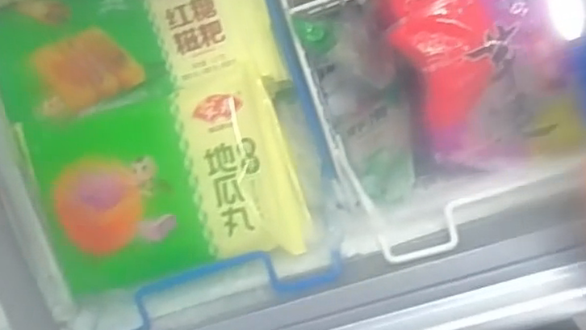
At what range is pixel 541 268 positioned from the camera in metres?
0.483

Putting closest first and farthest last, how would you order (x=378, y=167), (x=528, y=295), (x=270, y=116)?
(x=528, y=295)
(x=270, y=116)
(x=378, y=167)

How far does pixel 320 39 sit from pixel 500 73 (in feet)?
0.579

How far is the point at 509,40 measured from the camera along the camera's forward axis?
0.526 m

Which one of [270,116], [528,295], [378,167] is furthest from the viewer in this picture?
[378,167]

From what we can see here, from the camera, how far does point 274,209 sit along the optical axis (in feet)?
1.700

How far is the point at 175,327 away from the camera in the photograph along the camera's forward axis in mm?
526

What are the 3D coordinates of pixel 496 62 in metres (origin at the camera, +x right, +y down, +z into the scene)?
(0.179, -0.091, 0.528)

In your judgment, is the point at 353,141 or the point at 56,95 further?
the point at 353,141

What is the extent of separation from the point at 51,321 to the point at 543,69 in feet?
1.590

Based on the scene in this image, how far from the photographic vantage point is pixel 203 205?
19.94 inches

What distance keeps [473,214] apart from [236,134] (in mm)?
209

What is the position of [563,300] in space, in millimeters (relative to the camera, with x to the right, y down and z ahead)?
(210, 105, 476)

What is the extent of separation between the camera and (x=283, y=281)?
0.517 meters

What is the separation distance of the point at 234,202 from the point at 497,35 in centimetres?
27.5

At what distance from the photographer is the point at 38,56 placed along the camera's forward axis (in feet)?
1.826

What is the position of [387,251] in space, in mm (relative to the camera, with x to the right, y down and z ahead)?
(79, 72, 504)

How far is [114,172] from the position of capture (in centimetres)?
51.8

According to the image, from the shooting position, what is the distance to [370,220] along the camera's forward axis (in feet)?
1.778

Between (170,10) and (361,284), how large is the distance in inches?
12.18

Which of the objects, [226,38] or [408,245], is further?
[226,38]

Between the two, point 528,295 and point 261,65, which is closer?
point 528,295

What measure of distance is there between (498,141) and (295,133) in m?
0.217
